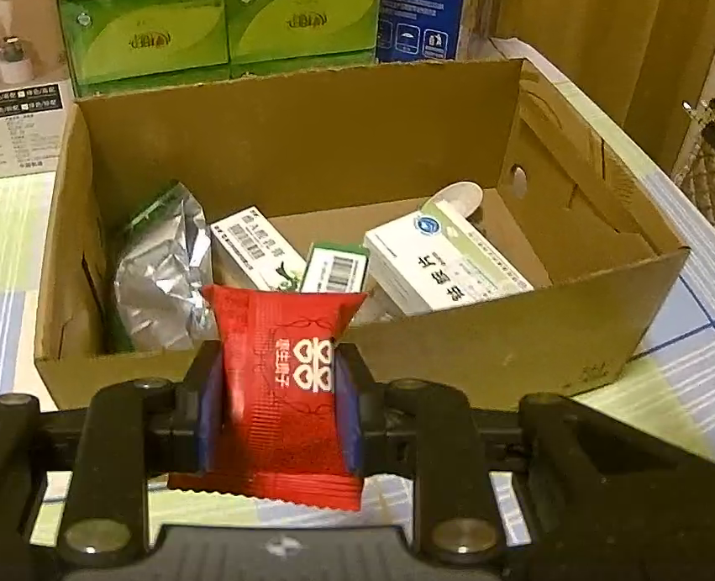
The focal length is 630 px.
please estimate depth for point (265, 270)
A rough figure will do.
Around 43 cm.
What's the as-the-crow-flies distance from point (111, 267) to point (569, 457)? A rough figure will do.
Around 40 cm.
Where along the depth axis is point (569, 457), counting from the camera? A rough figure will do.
Around 8 cm.
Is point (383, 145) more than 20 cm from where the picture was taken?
Yes.
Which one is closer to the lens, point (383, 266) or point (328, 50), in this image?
Point (383, 266).
